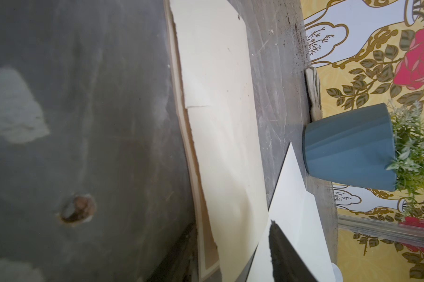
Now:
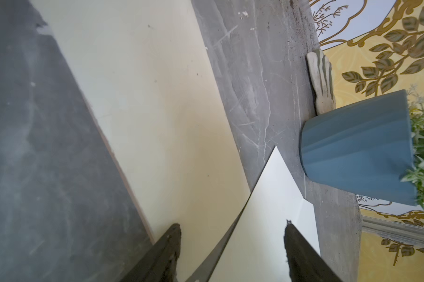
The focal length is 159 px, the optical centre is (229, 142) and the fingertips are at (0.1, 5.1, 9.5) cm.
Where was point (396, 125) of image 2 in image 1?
[382, 127]
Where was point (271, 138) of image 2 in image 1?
[287, 135]
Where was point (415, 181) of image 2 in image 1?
[398, 168]
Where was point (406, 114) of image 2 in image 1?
[389, 120]
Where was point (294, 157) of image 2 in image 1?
[300, 154]
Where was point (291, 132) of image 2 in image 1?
[297, 133]
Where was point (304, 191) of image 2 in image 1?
[306, 185]
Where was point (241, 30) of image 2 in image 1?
[270, 44]
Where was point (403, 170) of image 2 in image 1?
[388, 160]
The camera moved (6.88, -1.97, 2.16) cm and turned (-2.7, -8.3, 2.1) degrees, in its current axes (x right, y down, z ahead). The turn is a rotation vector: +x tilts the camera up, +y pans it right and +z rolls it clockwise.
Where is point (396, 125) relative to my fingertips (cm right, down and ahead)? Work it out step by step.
Match in image 1: (382, 127)
Lens distortion: small
With the camera's turn undone = (382, 127) rotated by (2.7, 8.3, -2.1) degrees = (434, 109)
Parallax in x = 434 - 396 = 38 px
Pixels from centre = 434 - 229 = 205 px
Depth = (focal length * move right - pixels from centre * move ahead) / parallax = (159 * 6.88 - 205 * 2.16) / 38 = (1093.92 - 442.8) / 38 = 651.12 / 38 = 17.1 cm
Right of the camera = (x - centre x) * depth / focal length = (396 - 229) * 17.1 / 159 = 18.0 cm
Down from the camera = (y - centre y) * depth / focal length = (125 - 142) * 17.1 / 159 = -1.8 cm
From the fingertips = (right, down, depth) - fingertips = (18.0, -1.8, 17.1) - (0.1, 5.1, 9.5) = (17.9, -6.9, 7.6) cm
Would the fingertips close on that exact spot? no
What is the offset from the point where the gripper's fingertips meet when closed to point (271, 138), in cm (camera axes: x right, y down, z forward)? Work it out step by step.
Match in image 1: (287, 135)
Lens distortion: small
With the camera's turn undone = (287, 135) rotated by (2.7, 8.3, -2.1) degrees = (315, 124)
Parallax in x = 315 - 271 = 44 px
Pixels from centre = 315 - 229 = 86 px
Depth = (focal length * move right - pixels from centre * move ahead) / parallax = (159 * 6.88 - 86 * 2.16) / 44 = (1093.92 - 185.76) / 44 = 908.16 / 44 = 20.6 cm
Right of the camera = (x - centre x) * depth / focal length = (271 - 229) * 20.6 / 159 = 5.4 cm
Down from the camera = (y - centre y) * depth / focal length = (138 - 142) * 20.6 / 159 = -0.5 cm
From the fingertips = (right, down, depth) - fingertips = (5.4, -0.5, 20.6) - (0.1, 5.1, 9.5) = (5.3, -5.6, 11.1) cm
Would the fingertips close on that exact spot? no
